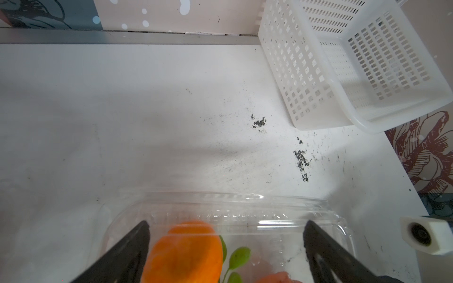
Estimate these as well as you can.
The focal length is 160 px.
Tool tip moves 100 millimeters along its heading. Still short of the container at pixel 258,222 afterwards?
nope
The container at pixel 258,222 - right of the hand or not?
yep
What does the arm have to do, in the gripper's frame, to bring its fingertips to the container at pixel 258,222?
42 millimeters to the right, then 91 millimeters down, then 72 millimeters forward
